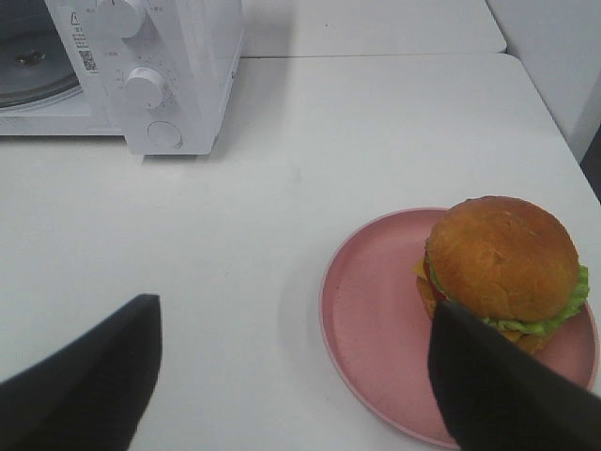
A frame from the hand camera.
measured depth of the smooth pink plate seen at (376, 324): 0.38 meters
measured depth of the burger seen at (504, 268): 0.30 meters
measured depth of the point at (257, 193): 0.51 meters
